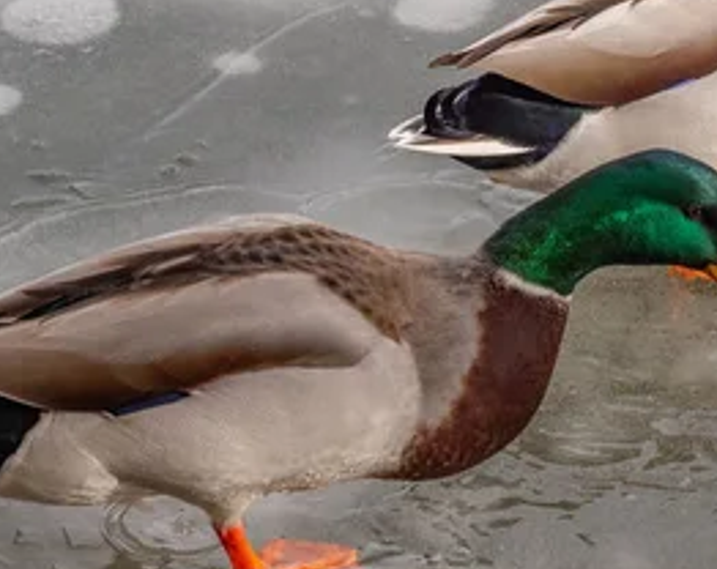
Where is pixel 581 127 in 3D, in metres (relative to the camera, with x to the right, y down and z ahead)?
(0.39, -0.28, 4.28)

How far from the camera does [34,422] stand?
3485mm

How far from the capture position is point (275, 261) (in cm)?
353

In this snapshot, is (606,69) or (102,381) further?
(606,69)

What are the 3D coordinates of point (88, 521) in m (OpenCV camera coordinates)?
(-0.42, 0.37, 3.81)

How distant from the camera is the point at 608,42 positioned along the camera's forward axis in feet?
13.9

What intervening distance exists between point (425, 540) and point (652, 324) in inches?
29.1

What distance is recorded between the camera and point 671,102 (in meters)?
4.29

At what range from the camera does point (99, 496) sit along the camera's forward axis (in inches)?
141

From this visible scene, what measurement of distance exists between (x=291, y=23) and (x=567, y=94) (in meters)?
0.95

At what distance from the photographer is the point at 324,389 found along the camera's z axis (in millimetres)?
3463

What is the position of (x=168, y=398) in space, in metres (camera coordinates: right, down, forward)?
(-0.27, 0.16, 3.45)

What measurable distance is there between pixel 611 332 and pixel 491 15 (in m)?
1.01

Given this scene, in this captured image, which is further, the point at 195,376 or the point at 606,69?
the point at 606,69

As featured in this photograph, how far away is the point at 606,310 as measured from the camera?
431 centimetres

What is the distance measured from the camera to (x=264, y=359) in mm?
3445

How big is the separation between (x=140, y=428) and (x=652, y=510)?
0.84m

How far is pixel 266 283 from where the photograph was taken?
11.5 ft

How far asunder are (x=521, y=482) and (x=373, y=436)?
0.44m

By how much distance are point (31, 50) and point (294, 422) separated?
5.68 feet
